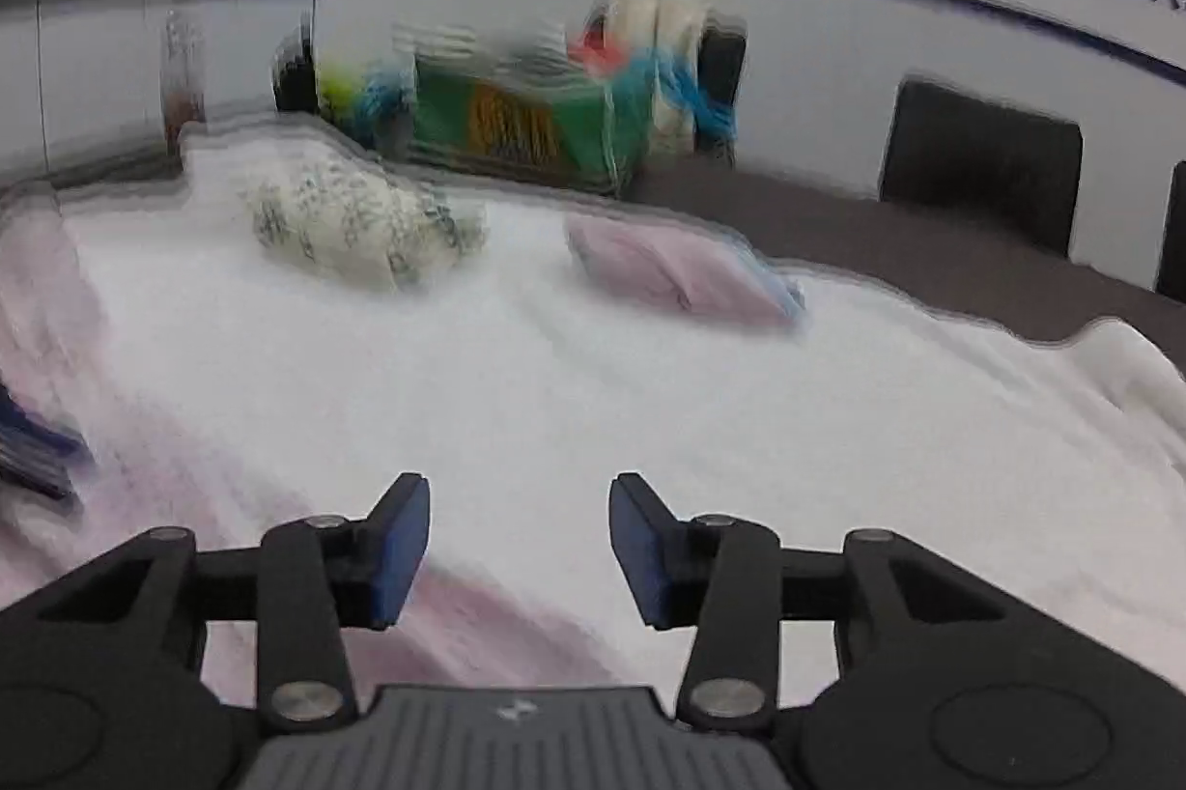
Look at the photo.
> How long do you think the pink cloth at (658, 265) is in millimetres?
184 millimetres
